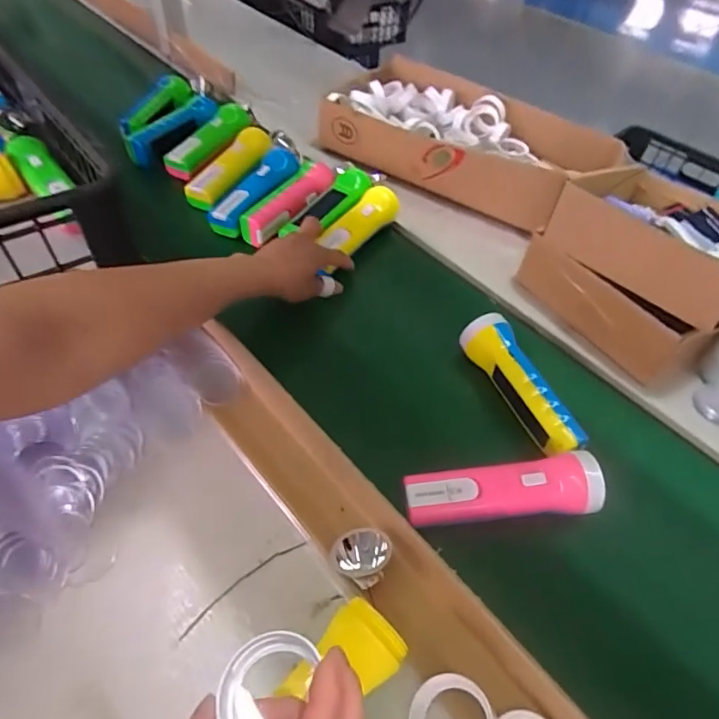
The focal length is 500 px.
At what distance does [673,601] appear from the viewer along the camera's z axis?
38.3 centimetres

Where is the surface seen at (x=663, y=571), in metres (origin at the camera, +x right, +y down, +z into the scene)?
(0.250, 0.175, 0.395)

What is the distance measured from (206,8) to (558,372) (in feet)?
3.86

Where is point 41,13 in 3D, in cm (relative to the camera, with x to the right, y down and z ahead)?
(-65.8, -71.6, 111.0)

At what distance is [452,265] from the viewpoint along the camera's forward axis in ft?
2.14

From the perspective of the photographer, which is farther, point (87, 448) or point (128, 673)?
point (87, 448)

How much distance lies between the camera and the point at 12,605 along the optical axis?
13.53 inches

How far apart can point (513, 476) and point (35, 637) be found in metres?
0.36

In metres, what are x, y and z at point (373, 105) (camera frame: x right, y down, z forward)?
(0.023, -0.379, 0.776)

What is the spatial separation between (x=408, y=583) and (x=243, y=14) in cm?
123.1

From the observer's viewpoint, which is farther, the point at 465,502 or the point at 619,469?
the point at 619,469

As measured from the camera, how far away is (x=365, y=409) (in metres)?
0.53

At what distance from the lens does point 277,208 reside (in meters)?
0.64

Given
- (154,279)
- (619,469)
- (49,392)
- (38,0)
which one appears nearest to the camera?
(49,392)

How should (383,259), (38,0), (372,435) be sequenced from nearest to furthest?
(372,435) < (383,259) < (38,0)

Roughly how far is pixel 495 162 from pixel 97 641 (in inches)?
25.63

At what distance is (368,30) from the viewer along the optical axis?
1.74 metres

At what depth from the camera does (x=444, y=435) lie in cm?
51.1

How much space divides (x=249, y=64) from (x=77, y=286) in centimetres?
105.0

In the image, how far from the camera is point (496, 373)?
502 millimetres

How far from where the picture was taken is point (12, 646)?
1.083ft

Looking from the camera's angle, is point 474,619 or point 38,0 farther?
point 38,0

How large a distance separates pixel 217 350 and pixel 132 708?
28.5 centimetres
